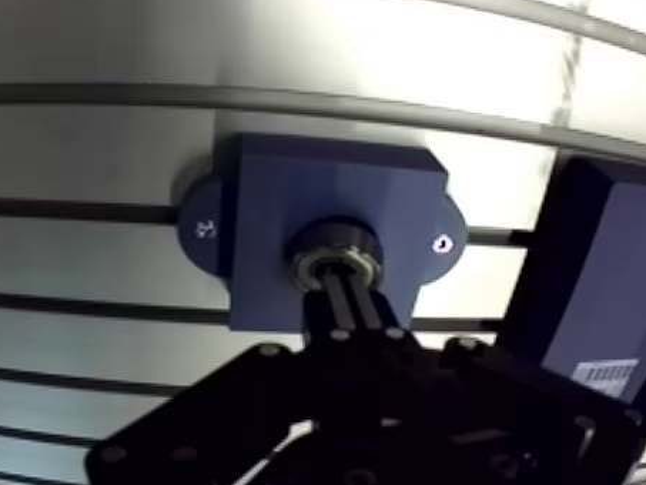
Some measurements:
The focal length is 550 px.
Q1. Check which of the slotted table seen at [0, 141] and the point at [83, 335] is farther from the camera.
A1. the point at [83, 335]

Q2. distance from camera to the dark rectangular tray seen at [628, 270]? No need to be exact.
A2. 254 mm

Q3. Which of the two, the blue-grey housing seen at [357, 198] or the point at [160, 300], is further from the camera?
A3. the point at [160, 300]

Q4. If I'm looking through this camera, how far away is the point at [612, 160]? No need to be exact.
A4. 228 mm

Q5. Distance of the point at [83, 335] relative to the blue-grey housing seen at [357, 198]? No need to be exact.
A5. 146 mm

Q6. How far does the camera sit from the point at [67, 23]? No need to be exact.
A6. 169 mm

Q7. Estimate how far from the lens the point at [313, 83] is. No need to be exact.
A7. 194 mm

